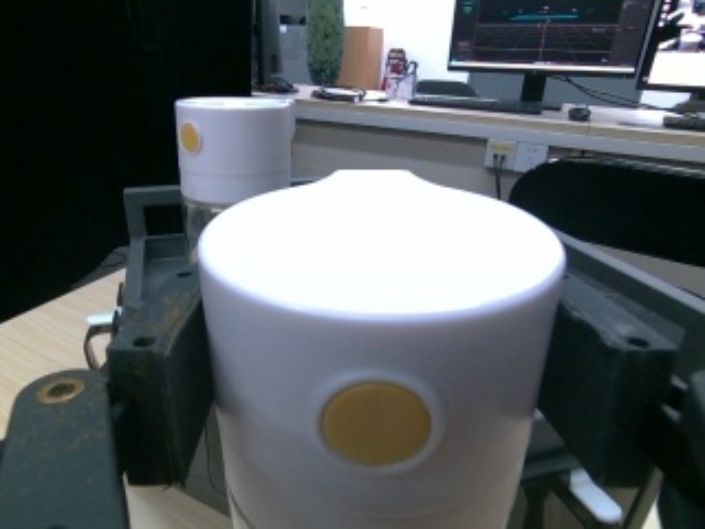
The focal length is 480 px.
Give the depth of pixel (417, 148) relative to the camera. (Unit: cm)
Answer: approximately 160.6 cm
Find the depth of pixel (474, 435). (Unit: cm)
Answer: approximately 7.3 cm
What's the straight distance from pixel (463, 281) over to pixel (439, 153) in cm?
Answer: approximately 158.0 cm
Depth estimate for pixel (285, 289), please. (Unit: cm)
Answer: approximately 6.6 cm
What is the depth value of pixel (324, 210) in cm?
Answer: approximately 9.0 cm
